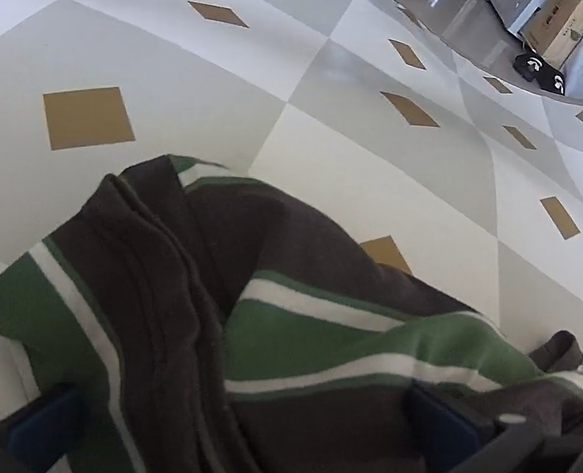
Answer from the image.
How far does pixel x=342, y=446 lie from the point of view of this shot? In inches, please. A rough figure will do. 5 in
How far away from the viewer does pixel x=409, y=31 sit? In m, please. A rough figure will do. 0.61 m
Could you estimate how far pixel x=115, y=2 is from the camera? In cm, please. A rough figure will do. 31 cm
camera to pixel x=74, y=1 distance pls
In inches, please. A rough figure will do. 11 in
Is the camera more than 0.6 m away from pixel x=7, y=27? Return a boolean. false
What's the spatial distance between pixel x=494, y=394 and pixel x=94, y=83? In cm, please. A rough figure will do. 24 cm
